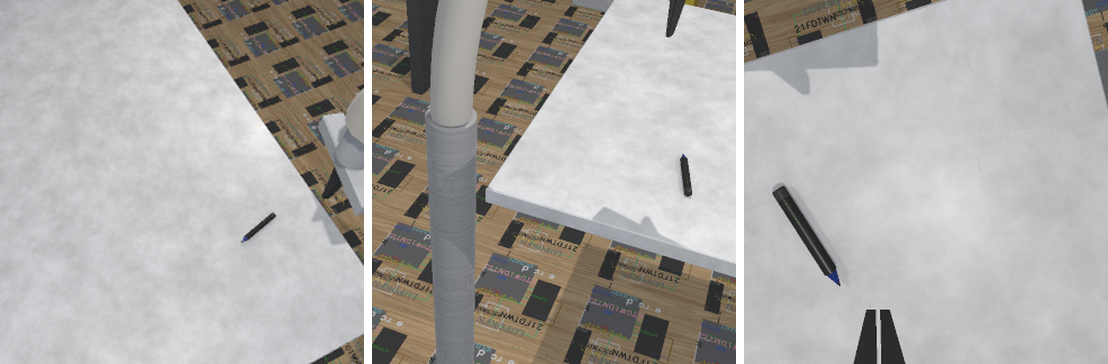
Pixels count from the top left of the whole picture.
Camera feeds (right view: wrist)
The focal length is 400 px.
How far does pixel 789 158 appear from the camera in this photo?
0.347 meters

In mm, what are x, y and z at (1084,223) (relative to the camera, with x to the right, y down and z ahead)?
(139, 35, 397)

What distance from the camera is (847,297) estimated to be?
14.92 inches

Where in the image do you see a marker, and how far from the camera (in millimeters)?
[806, 233], 349 millimeters

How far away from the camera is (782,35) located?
1.186 metres

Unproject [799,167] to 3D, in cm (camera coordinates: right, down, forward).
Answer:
(-11.5, -1.3, 35.0)

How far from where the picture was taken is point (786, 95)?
33.6 centimetres

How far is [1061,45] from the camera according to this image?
364mm

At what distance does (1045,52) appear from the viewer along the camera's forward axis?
363 mm

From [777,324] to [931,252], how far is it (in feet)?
0.532

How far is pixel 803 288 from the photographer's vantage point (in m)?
0.371

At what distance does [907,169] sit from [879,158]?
28 millimetres

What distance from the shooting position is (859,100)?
0.346 m
